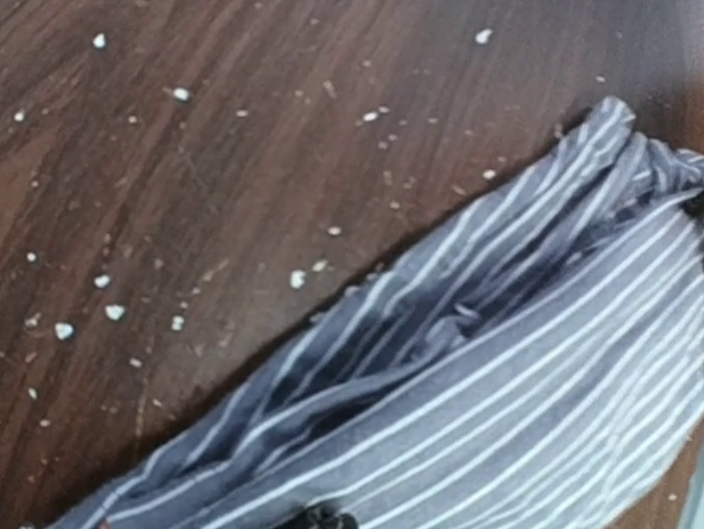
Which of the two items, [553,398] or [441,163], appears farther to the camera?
[441,163]

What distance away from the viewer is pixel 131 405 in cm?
10.8

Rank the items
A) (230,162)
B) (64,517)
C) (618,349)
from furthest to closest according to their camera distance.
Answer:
1. (618,349)
2. (230,162)
3. (64,517)

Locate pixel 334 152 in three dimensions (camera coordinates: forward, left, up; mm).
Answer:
(139, 5, 29)

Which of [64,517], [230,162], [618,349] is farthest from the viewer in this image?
[618,349]

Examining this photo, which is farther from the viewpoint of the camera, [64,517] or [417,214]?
[417,214]

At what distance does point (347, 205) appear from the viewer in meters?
0.138

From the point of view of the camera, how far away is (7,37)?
0.105 m

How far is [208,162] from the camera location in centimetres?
12.4

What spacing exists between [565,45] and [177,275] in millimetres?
173

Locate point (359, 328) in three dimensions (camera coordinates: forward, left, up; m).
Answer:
(0.132, -0.002, -0.016)

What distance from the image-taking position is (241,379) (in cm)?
12.0

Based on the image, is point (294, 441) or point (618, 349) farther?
point (618, 349)

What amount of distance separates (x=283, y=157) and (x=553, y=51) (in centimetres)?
12.4

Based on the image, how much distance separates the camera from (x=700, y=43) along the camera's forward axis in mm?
262

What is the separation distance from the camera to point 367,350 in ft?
0.431

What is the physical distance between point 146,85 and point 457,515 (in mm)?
129

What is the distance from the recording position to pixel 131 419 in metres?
0.107

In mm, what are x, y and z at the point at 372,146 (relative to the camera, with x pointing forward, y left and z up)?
(145, -6, 32)

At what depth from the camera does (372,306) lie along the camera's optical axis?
0.134m

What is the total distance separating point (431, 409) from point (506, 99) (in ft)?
0.355

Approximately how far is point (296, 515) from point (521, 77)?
0.514 feet

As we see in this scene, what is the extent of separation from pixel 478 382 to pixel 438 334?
0.017 m
